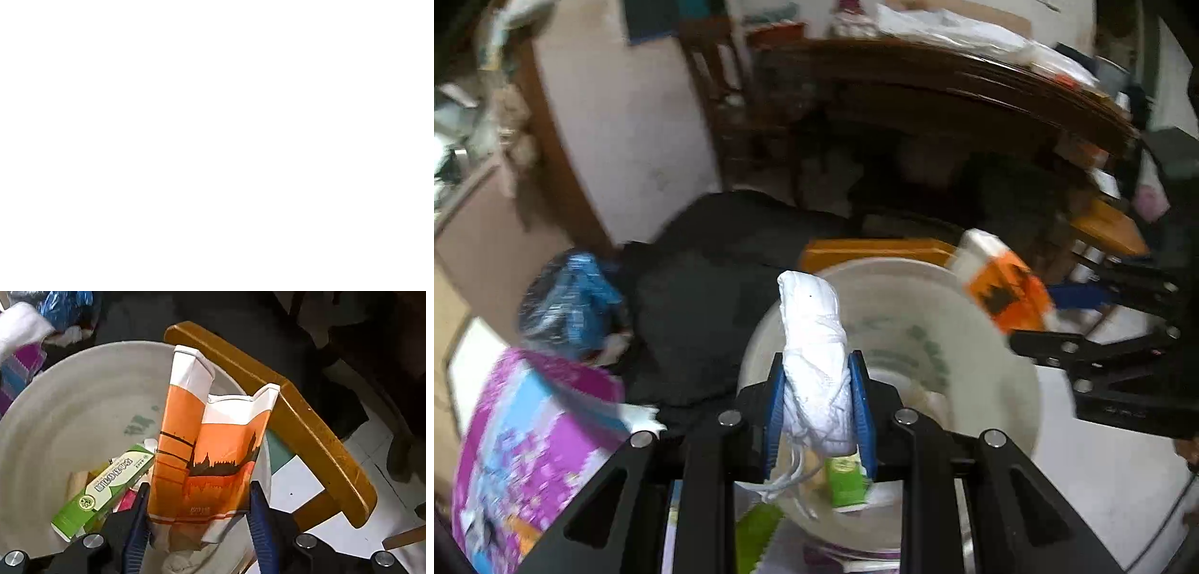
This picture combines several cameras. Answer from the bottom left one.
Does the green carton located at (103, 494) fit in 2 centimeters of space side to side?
no

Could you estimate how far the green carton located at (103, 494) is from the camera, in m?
I'd estimate 0.311 meters.

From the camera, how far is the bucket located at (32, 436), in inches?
Its depth is about 9.9 inches.

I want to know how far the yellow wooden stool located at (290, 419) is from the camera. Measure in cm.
Roughly 23.6 centimeters from the viewpoint.

